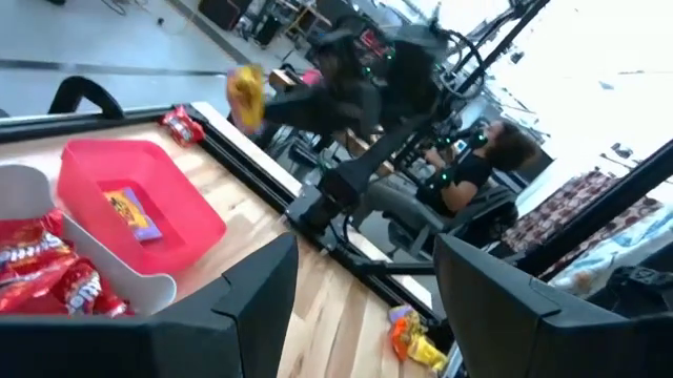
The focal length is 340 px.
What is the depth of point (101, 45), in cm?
250.9
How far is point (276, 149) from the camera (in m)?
2.64
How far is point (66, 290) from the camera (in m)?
0.28
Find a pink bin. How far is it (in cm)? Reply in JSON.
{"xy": [106, 166], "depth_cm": 45.3}
